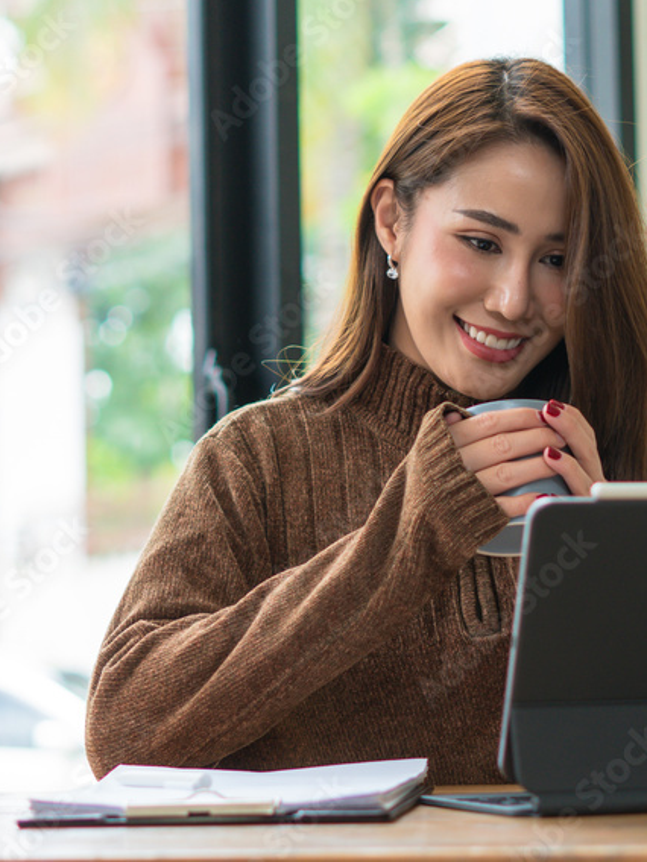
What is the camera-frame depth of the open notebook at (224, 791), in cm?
209.7
